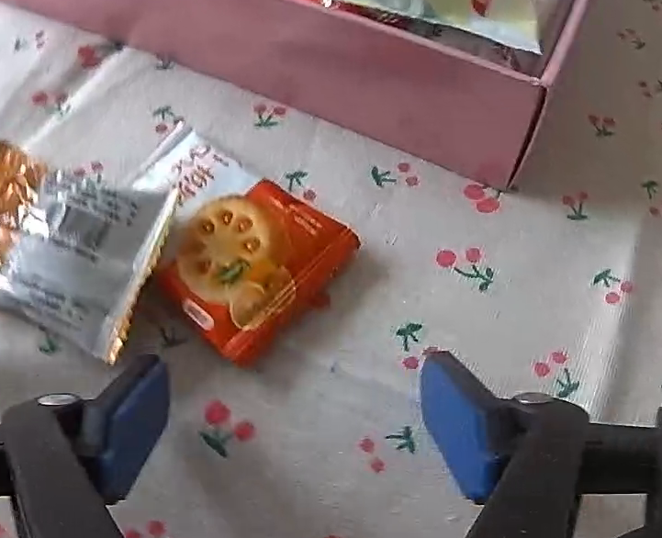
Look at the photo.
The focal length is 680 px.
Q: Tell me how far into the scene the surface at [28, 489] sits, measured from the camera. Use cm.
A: 6.8
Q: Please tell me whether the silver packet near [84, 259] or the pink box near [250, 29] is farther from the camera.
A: pink box
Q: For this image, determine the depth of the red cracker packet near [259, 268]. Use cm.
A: 17.8
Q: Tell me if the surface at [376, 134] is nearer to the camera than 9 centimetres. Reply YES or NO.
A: NO
